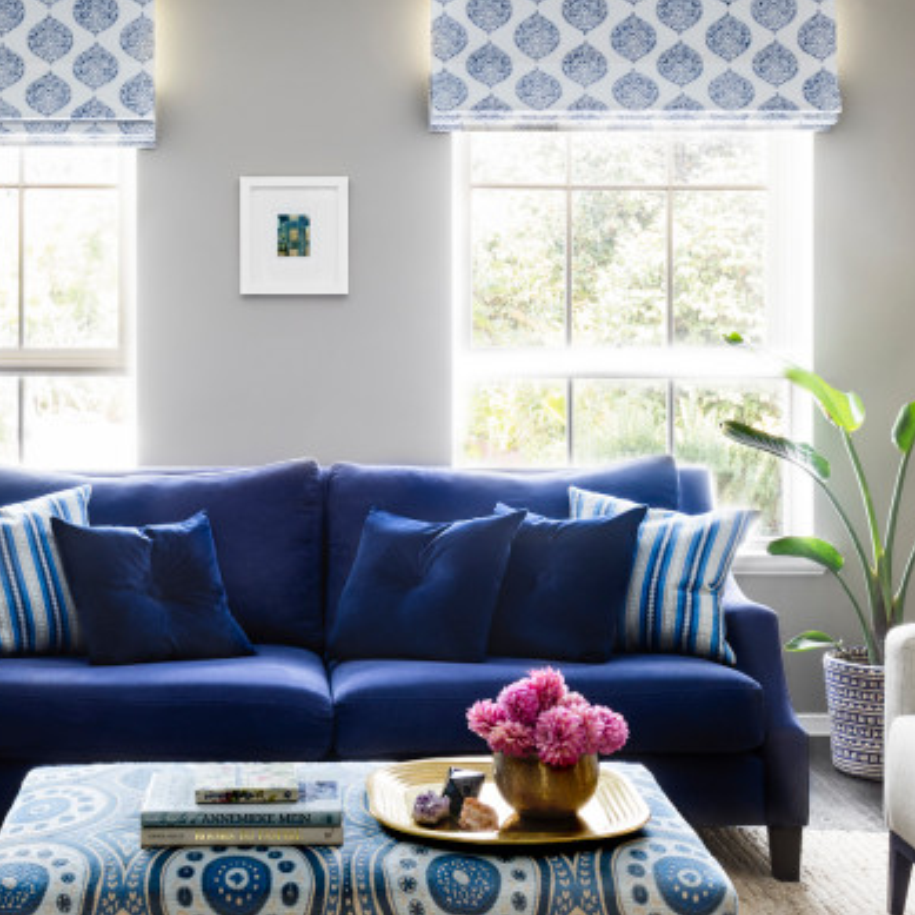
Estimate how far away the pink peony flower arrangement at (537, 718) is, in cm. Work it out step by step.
Edges: (466, 719), (624, 719)
Actual span ≈ 25.1 cm
Apparent span = 624 - 466 = 158 px
Focal length ≈ 1670 px
Depth = focal length * actual span / apparent span = 1670 * 25.1 / 158 = 265.3 cm
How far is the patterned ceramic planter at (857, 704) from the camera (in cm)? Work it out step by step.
Edges: (853, 646), (853, 776)
Actual span ≈ 36.0 cm
Apparent span = 776 - 646 = 130 px
Depth = focal length * actual span / apparent span = 1670 * 36.0 / 130 = 462.5 cm
